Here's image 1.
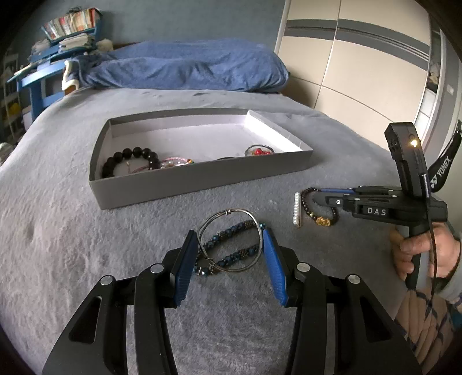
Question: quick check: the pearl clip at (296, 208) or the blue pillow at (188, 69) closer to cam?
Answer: pearl clip

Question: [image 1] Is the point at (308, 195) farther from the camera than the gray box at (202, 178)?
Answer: Yes

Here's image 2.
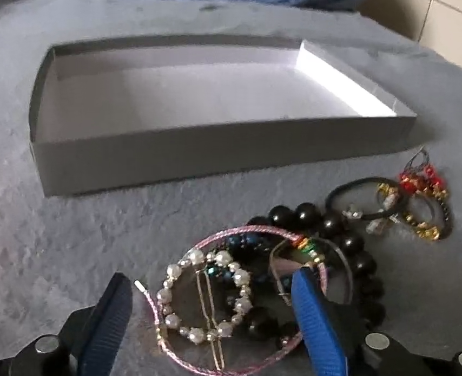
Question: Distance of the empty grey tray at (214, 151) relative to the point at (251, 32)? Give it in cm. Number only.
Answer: 41.3

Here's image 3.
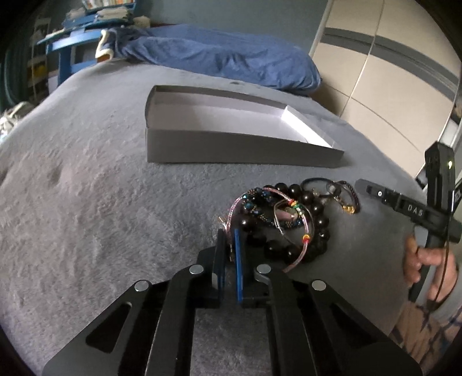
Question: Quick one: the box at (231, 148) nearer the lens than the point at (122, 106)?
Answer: Yes

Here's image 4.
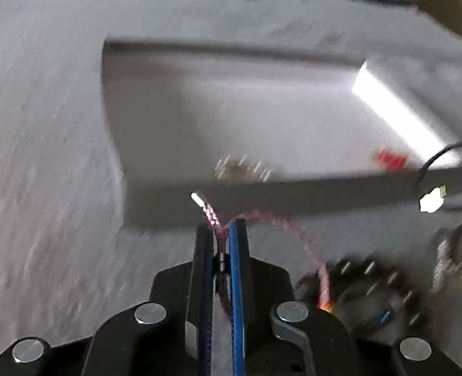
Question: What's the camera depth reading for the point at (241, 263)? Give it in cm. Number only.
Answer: 9.9

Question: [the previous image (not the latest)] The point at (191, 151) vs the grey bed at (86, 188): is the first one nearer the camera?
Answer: No

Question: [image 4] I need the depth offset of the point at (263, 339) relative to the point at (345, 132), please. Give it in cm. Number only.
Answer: -27.9

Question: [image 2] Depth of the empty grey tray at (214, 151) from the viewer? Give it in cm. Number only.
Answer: 19.1

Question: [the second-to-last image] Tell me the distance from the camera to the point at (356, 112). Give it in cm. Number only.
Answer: 115.9

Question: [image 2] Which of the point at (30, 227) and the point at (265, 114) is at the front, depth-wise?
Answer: point at (30, 227)

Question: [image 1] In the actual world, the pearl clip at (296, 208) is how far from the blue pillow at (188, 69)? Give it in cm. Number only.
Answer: 98.4

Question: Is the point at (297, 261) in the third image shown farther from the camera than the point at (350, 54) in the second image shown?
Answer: No

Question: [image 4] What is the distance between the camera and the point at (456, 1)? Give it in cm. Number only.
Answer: 146.3

